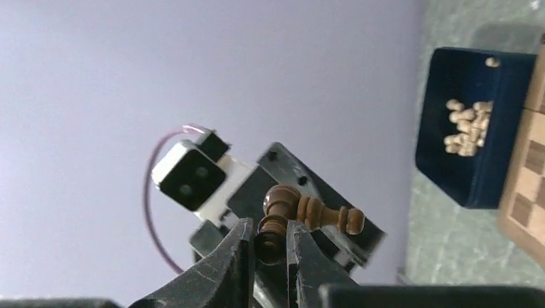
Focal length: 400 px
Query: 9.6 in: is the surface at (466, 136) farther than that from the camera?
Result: yes
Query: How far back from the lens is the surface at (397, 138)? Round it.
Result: Maybe 80 cm.
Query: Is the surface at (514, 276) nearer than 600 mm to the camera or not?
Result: yes
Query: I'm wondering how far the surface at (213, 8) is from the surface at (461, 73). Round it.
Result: It comes to 46 cm.
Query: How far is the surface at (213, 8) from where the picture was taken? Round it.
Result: It's about 77 cm away.
